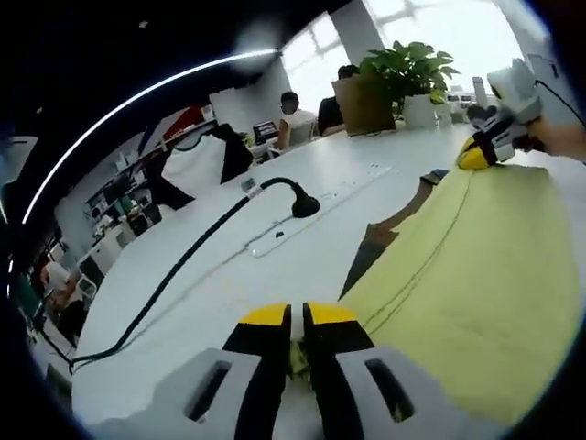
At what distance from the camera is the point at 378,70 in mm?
519

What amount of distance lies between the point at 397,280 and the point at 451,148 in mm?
380

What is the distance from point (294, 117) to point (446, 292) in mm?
2269

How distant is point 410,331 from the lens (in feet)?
0.257

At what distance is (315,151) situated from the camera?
2.123 feet

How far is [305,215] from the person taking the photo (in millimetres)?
243

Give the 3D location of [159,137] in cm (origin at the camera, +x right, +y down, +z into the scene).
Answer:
(-349.1, -200.4, 356.9)

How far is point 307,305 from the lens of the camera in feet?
0.335

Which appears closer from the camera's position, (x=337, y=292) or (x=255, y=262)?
(x=337, y=292)

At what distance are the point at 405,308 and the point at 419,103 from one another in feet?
2.363

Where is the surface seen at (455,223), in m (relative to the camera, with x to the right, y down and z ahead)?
(0.140, 0.005, 0.131)

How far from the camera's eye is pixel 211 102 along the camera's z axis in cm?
388.3

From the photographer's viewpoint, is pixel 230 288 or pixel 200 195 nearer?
pixel 230 288

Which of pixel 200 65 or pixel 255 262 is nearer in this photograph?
pixel 255 262

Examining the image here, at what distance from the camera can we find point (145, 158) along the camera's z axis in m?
3.437

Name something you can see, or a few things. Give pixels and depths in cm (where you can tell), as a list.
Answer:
- white bench [275, 266]: 18.0 cm
- yellow garment [476, 284]

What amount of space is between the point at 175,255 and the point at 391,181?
1.221 feet

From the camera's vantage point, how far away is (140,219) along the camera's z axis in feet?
9.648
